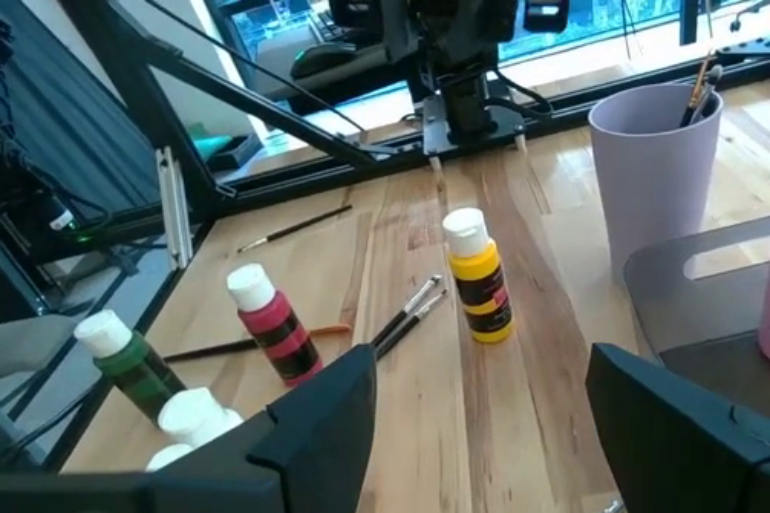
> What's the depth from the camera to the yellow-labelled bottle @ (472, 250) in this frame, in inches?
Looks like 12.3 in.
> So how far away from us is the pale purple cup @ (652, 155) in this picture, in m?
Roughly 0.280 m.
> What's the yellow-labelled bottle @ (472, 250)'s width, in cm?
Looks like 3.1 cm.
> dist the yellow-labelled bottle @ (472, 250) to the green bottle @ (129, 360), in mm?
246 mm or so.
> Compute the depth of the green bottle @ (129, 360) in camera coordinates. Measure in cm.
33.7 cm or so.
